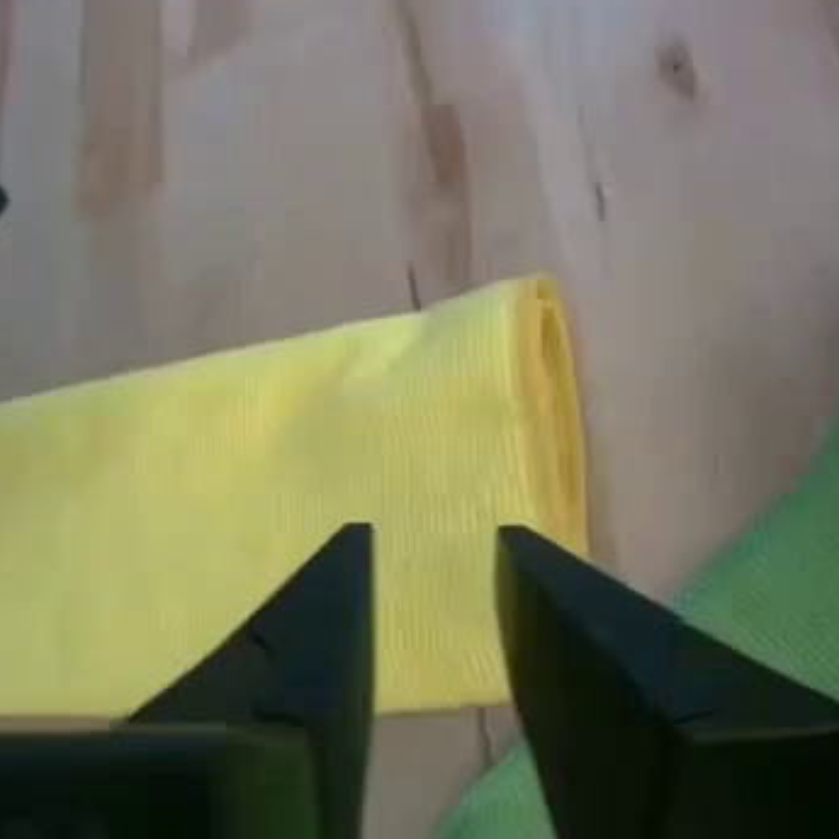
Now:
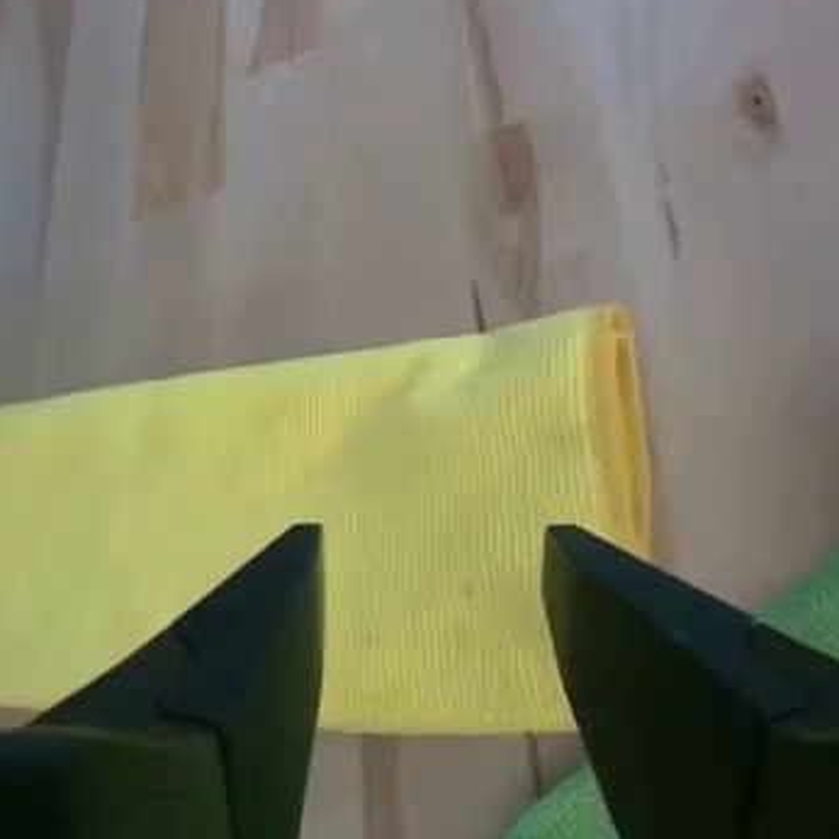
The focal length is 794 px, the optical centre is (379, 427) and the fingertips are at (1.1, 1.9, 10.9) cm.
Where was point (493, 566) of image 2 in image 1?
[428, 544]
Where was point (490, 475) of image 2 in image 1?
[422, 454]
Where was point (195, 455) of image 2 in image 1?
[146, 451]
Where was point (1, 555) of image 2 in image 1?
out of view
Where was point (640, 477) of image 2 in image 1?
[571, 448]
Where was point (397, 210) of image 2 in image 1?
[333, 196]
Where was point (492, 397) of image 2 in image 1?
[423, 375]
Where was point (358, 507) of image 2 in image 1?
[298, 493]
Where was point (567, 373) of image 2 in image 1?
[496, 346]
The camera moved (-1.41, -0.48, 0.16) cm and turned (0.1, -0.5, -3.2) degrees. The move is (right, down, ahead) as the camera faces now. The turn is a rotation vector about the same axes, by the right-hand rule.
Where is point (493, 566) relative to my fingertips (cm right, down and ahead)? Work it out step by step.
Match in image 1: (428, 544)
Lens distortion: small
Without the rotation = (428, 544) rotated by (-0.1, 0.5, 3.2) degrees = (428, 548)
Parallax in x = 428 - 493 = -65 px
Pixels from centre = 428 - 379 = 49 px
Depth = (focal length · move right - pixels from centre · move ahead) / parallax = (794 · (-1.41) - 49 · 0.16) / (-65) = (-1119.54 - 7.84) / (-65) = -1127.38 / (-65) = 17.3 cm
Right of the camera = (x - centre x) · depth / focal length = (493 - 379) · 17.3 / 794 = 2.5 cm
Down from the camera = (y - centre y) · depth / focal length = (566 - 427) · 17.3 / 794 = 3.0 cm
From the fingertips = (right, down, depth) - fingertips = (2.5, 3.0, 17.3) - (1.1, 1.9, 10.9) = (1.4, 1.1, 6.4) cm
Is that point where the fingertips would close? no
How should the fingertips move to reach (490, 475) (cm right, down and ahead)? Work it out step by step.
Match in image 1: (422, 454)
Lens distortion: small
Without the rotation = (422, 454) rotated by (-0.1, 0.5, 3.2) degrees = (427, 458)
Parallax in x = 427 - 490 = -63 px
Pixels from centre = 427 - 379 = 48 px
Depth = (focal length · move right - pixels from centre · move ahead) / parallax = (794 · (-1.41) - 48 · 0.16) / (-63) = (-1119.54 - 7.68) / (-63) = -1127.22 / (-63) = 17.9 cm
Right of the camera = (x - centre x) · depth / focal length = (490 - 379) · 17.9 / 794 = 2.5 cm
Down from the camera = (y - centre y) · depth / focal length = (475 - 427) · 17.9 / 794 = 1.1 cm
From the fingertips = (right, down, depth) - fingertips = (2.5, 1.1, 17.9) - (1.1, 1.9, 10.9) = (1.4, -0.8, 7.0) cm
Is that point where the fingertips would close? no
